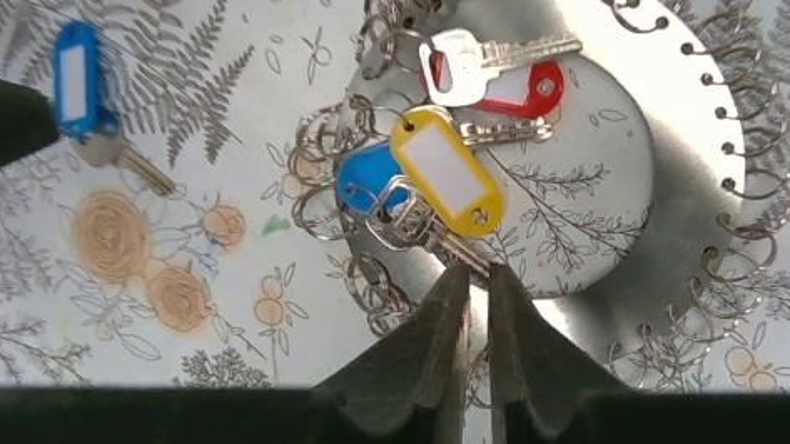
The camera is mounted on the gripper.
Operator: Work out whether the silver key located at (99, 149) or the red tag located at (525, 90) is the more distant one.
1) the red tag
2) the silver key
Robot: 2)
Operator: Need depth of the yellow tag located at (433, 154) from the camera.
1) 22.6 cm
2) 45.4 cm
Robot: 1)
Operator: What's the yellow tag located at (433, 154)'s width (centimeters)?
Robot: 2.1 cm
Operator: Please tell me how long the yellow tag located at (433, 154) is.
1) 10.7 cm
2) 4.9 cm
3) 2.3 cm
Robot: 2)
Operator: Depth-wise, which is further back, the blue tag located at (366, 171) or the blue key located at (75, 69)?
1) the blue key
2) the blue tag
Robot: 1)
